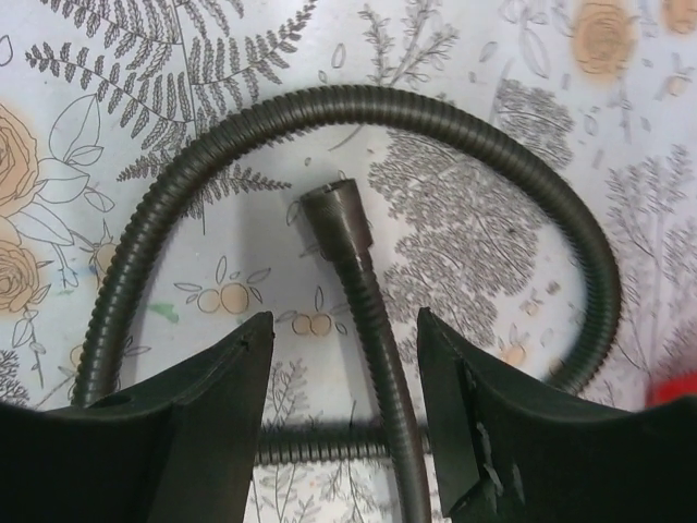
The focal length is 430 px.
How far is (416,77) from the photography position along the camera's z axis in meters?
0.16

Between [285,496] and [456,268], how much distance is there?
0.13 m

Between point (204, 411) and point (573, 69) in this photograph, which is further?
point (573, 69)

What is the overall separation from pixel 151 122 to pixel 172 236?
0.135 ft

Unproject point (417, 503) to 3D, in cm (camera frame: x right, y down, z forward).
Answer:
(3.0, 10.4, 18.6)

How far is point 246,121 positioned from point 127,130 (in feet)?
0.14

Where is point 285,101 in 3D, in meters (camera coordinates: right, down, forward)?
(-0.022, -0.056, 0.146)

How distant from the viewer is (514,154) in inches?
6.55

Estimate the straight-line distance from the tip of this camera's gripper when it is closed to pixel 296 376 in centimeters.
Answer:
4.9

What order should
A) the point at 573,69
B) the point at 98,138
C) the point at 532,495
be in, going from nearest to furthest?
the point at 532,495
the point at 98,138
the point at 573,69

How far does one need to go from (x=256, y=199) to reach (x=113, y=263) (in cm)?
5.5

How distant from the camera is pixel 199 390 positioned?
3.14 inches

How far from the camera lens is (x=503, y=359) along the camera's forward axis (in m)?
0.20

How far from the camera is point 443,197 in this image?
0.18 meters

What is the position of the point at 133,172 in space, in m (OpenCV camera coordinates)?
(-0.077, -0.033, 0.152)

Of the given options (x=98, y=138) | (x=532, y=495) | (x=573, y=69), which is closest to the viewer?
(x=532, y=495)

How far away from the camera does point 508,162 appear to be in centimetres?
16.7

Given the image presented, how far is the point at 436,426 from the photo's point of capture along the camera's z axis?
4.55 inches

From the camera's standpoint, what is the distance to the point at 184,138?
0.15m

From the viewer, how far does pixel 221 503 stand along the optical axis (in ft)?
0.29

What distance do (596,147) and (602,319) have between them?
0.254 ft

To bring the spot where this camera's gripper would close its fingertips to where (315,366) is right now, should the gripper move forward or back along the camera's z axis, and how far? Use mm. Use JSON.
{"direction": "forward", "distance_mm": 34}

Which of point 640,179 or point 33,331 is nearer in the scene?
point 33,331

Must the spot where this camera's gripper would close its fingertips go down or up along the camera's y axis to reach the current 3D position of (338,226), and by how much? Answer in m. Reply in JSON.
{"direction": "up", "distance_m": 0.033}

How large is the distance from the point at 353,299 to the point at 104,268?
0.306ft

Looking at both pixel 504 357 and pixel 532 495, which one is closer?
pixel 532 495

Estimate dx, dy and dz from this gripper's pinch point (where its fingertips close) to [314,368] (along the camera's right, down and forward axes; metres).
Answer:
(-0.014, 0.025, 0.035)
